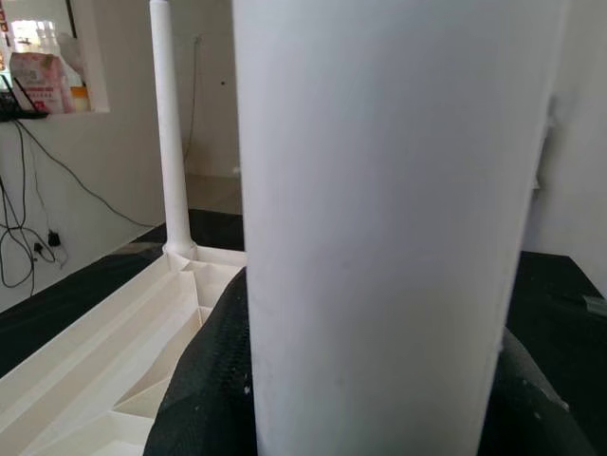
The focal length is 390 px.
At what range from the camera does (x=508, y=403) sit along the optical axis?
6.7 centimetres

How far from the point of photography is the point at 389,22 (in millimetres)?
47

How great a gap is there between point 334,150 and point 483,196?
0.02 m

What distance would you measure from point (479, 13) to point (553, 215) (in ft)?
3.32

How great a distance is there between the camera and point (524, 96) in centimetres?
5.0

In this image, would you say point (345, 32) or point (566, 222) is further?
point (566, 222)

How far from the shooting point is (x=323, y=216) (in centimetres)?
5.4

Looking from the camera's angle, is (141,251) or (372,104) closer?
(372,104)

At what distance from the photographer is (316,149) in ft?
0.17

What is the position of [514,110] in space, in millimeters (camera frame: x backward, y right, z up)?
(-51, 28, 14)

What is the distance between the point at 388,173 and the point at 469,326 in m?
0.03

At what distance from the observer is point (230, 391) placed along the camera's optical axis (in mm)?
62

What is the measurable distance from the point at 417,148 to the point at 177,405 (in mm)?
52

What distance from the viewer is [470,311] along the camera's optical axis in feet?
0.19

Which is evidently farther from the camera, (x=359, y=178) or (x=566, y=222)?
(x=566, y=222)

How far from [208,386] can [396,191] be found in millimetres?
42

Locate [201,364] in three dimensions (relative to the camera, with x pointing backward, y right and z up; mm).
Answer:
(-65, -17, -24)

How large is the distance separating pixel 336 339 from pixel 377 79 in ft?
0.12

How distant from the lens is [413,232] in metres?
0.05

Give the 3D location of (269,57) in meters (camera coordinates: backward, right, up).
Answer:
(-0.051, -0.004, 0.021)

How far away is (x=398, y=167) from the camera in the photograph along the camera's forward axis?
51 millimetres
